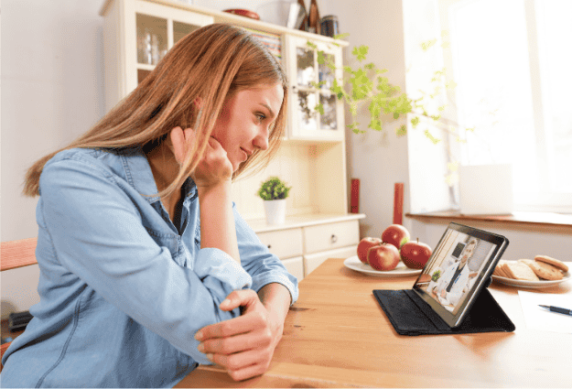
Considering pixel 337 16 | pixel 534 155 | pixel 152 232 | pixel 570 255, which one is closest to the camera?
pixel 152 232

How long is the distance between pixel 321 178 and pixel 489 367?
2.37 m

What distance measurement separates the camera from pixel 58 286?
0.71 metres

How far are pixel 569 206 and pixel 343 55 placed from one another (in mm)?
1817

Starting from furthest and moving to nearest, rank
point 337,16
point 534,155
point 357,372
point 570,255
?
point 337,16 > point 534,155 > point 570,255 > point 357,372

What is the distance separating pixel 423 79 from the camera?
8.25 ft

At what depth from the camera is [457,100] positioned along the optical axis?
2.62 meters

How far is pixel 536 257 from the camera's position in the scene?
0.97 metres

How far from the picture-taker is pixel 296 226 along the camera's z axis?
87.2 inches

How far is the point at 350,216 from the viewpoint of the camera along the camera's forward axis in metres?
2.51

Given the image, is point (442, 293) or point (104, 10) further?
point (104, 10)

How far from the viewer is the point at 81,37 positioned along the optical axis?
202 cm

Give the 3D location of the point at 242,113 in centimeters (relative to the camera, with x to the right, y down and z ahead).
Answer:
(-10, -19, 84)

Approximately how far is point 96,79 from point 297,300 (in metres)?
1.88

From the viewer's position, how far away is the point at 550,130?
87.4 inches

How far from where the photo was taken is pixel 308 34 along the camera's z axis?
2.42 m

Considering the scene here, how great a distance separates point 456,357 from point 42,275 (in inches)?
31.2

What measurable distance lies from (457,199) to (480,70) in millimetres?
918

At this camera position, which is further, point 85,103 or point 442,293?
point 85,103

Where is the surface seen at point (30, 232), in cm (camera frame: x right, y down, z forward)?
(-131, 20, 186)

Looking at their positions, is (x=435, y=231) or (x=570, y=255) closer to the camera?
(x=570, y=255)

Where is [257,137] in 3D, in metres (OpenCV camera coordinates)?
(-0.07, -0.14, 0.91)

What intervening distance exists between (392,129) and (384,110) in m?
0.19
